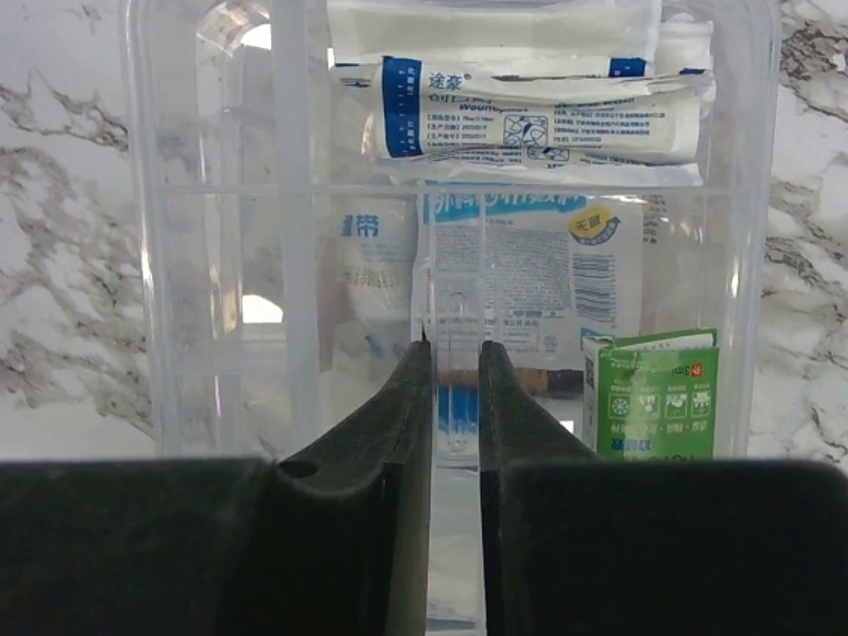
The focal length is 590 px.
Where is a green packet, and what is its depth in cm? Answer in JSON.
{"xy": [651, 385], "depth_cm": 16.8}
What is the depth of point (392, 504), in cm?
7.2
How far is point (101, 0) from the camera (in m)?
0.326
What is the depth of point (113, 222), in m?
0.331
